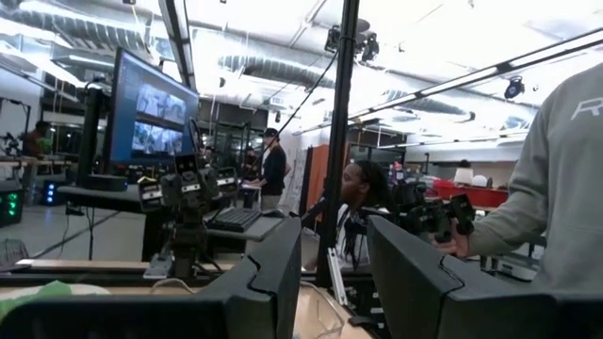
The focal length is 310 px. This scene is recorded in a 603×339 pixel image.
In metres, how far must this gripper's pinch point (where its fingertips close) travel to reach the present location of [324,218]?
0.729

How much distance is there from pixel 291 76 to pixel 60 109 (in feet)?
12.014

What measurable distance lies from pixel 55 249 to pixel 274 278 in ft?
12.985

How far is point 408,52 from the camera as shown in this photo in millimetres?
4056

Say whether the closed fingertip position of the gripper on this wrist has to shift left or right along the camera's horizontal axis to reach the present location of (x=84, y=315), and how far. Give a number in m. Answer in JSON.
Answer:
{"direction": "left", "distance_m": 0.036}

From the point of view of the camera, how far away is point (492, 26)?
3.476 metres

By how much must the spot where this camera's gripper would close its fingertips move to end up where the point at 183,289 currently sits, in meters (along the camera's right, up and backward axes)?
(-0.288, -0.251, -0.589)

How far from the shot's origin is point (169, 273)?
0.725 meters

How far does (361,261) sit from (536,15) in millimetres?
3816

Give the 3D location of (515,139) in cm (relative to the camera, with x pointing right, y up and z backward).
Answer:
(347.1, 53.5, -494.8)

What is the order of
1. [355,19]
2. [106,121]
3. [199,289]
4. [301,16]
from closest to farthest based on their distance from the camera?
[199,289] → [355,19] → [106,121] → [301,16]

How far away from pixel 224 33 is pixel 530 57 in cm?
355.7

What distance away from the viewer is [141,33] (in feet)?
13.186

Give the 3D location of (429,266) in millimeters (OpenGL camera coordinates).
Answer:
(28, -21, -68)

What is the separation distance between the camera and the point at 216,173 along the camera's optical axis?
2.062 feet

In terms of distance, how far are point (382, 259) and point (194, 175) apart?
23.37 inches

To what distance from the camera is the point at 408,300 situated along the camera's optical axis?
74mm

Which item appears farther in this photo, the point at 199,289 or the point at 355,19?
the point at 355,19

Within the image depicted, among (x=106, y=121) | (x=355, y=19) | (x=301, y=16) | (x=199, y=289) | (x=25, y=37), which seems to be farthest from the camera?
(x=25, y=37)

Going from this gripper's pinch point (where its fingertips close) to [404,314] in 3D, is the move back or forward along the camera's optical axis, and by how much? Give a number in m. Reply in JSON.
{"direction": "back", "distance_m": 0.033}

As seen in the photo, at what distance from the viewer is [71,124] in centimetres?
478.6

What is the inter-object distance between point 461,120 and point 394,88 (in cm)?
150.3

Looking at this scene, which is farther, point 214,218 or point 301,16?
point 301,16

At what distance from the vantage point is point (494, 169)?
16.088ft

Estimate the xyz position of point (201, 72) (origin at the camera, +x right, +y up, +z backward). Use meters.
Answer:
(-1.671, 1.633, -4.937)

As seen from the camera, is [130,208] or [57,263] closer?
[57,263]

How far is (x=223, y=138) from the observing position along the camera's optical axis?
5254mm
